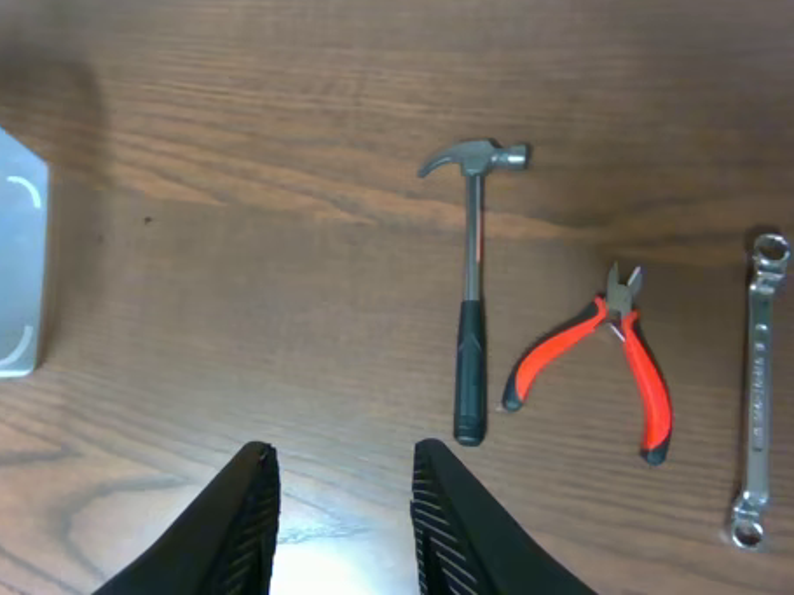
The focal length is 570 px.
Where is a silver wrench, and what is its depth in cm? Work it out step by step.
Location: (772, 246)
Opposite edges: (745, 549), (772, 234)
Apparent span = √((772 − 745)² + (549 − 234)²) = 316 px
Real span ≈ 16.8 cm
Depth = focal length × real span ÷ apparent span = 570 × 16.8 ÷ 316 = 30.3 cm
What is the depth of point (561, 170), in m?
0.351
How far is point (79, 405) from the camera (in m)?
0.376
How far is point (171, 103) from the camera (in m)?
0.422
